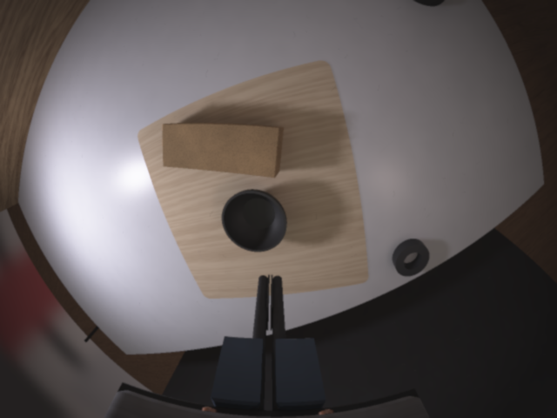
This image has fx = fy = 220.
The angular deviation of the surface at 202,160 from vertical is 90 degrees.
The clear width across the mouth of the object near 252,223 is 3.3 inches.
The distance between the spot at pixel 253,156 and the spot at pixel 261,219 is 4.0 inches.
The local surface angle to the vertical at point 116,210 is 90 degrees.
